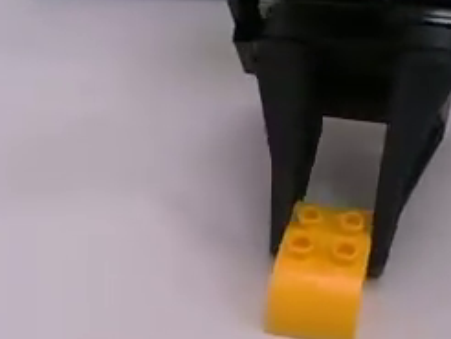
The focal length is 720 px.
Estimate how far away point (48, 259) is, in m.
0.28
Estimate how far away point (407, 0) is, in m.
0.25
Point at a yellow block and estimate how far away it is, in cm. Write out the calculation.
Pixel: (321, 262)
Opposite edges: (274, 265), (364, 280)
Apparent size = √((364 - 274)² + (280 - 265)²) = 91 px
Real size ≈ 3.2 cm
Distance from the camera = focal length × real size / apparent size = 720 × 3.2 / 91 = 25.3 cm
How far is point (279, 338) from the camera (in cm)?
25.4
